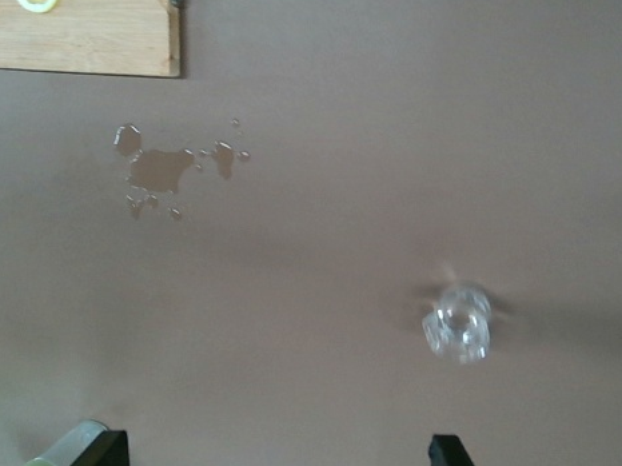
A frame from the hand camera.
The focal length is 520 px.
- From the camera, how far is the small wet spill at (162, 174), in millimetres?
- Approx. 534 mm.
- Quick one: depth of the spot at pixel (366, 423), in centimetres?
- Approx. 52.1 cm.
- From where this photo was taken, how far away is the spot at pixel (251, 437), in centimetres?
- Approx. 58.3 cm.
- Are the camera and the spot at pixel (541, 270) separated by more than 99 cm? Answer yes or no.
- No.
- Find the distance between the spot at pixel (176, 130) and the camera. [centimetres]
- Approx. 51.3 cm.
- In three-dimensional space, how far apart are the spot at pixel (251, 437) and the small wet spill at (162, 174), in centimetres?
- Approx. 31.0 cm.
